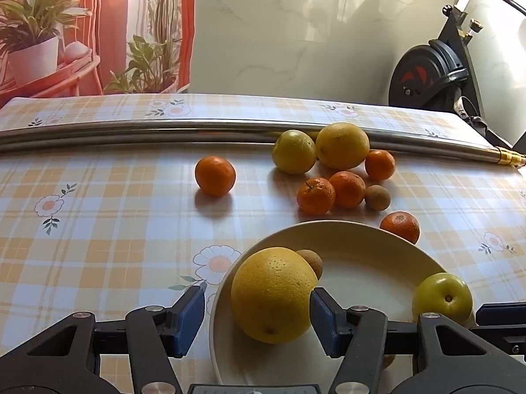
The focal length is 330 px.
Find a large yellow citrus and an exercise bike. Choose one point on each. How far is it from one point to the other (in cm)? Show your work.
Large yellow citrus: pixel (272, 292), depth ≈ 17.1 cm
Exercise bike: pixel (459, 64), depth ≈ 94.7 cm
Offset across the image ≈ 95.9 cm
Depth offset = 94.7 - 17.1 = 77.6 cm
Distance = sqrt(offset across the image^2 + depth offset^2) = sqrt(95.9^2 + 77.6^2) = 123.4 cm
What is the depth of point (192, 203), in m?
0.295
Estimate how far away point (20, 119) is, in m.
0.382
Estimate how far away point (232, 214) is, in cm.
29.3
